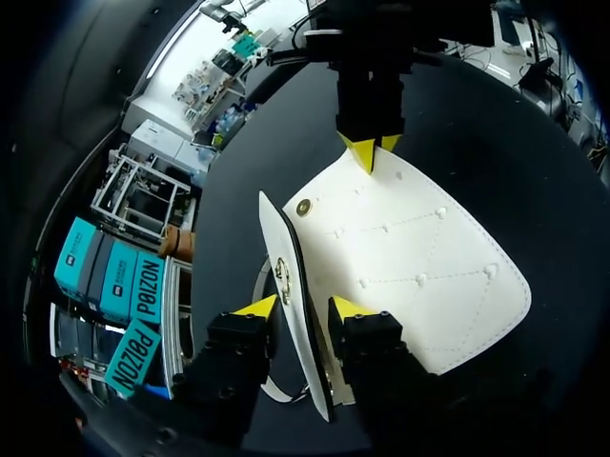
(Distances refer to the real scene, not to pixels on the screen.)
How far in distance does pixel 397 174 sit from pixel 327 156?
0.135 metres

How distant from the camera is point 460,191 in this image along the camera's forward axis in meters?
0.129

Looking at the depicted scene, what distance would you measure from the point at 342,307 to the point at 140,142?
4.504 m

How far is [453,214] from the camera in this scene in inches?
3.67

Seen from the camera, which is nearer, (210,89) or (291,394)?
(291,394)

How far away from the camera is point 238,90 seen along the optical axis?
3.506 meters

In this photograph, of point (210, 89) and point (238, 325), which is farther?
point (210, 89)

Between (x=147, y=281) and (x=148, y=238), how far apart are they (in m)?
1.855

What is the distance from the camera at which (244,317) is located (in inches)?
3.45

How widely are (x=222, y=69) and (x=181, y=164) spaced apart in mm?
2209

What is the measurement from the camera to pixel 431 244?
102 mm

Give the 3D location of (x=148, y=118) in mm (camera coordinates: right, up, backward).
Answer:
(-3655, 2504, -3127)

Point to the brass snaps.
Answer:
[303,207]

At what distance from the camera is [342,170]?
18.5 cm

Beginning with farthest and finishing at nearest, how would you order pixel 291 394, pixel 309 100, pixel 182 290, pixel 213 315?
pixel 182 290
pixel 309 100
pixel 213 315
pixel 291 394

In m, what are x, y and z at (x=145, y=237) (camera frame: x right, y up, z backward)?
(-2.064, -0.154, -2.009)

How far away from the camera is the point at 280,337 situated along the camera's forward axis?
199 mm

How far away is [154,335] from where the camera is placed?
561mm
